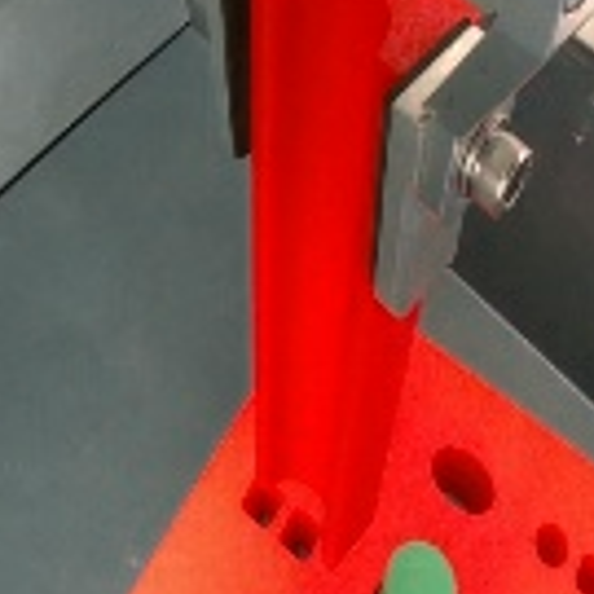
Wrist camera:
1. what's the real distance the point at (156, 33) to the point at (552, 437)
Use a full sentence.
The vector from the point at (156, 33) to the point at (552, 437) has a length of 39.3 centimetres.
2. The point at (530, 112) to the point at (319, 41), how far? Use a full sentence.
The distance of the point at (530, 112) from the point at (319, 41) is about 31.1 centimetres.
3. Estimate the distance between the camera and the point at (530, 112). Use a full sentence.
Measured from the camera, the point at (530, 112) is 41.5 centimetres away.
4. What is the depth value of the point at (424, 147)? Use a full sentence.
The distance between the lens and the point at (424, 147) is 11.3 centimetres.
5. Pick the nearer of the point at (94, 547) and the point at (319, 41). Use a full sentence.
Of the point at (94, 547) and the point at (319, 41), nearest the camera position is the point at (319, 41).
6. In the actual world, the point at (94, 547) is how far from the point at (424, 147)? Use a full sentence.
The Euclidean distance from the point at (94, 547) to the point at (424, 147) measures 35.7 centimetres.
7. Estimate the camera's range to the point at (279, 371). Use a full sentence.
The z-distance from the camera to the point at (279, 371) is 19.8 centimetres.
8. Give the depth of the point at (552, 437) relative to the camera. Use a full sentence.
The picture puts the point at (552, 437) at a depth of 39.2 centimetres.
